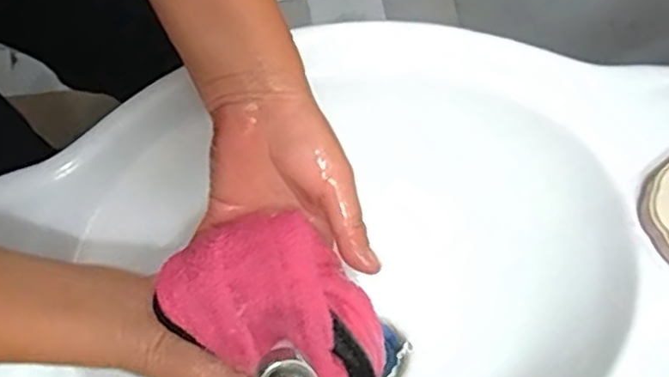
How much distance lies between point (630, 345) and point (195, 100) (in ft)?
1.178

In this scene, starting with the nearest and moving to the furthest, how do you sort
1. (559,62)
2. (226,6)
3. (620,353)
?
1. (226,6)
2. (620,353)
3. (559,62)

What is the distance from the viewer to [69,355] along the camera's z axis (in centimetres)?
36.4

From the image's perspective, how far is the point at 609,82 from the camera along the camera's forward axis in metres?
0.475

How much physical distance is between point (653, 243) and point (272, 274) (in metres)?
0.276

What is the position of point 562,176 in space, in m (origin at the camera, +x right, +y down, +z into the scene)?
(0.166, -0.009, 0.472)

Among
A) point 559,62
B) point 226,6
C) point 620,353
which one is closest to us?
point 226,6

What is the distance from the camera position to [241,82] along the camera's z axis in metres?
0.365

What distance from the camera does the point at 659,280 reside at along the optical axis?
17.40 inches

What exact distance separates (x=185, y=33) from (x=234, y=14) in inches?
1.17

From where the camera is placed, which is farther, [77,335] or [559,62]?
[559,62]

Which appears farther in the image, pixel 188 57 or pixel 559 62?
pixel 559 62

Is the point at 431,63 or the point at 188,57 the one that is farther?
the point at 431,63

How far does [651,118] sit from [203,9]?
32.0 centimetres

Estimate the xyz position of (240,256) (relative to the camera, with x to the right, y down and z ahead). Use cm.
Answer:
(-4.9, 3.6, 34.3)

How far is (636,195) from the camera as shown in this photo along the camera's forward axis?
0.459m

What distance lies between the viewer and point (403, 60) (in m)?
0.509

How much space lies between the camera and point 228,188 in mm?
381

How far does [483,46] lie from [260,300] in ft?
0.882

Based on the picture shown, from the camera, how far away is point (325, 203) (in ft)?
1.208

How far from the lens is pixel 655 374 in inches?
16.67

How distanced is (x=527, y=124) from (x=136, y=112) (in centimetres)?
29.1

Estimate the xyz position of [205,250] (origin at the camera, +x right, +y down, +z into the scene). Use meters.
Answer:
(-0.068, 0.033, 0.350)
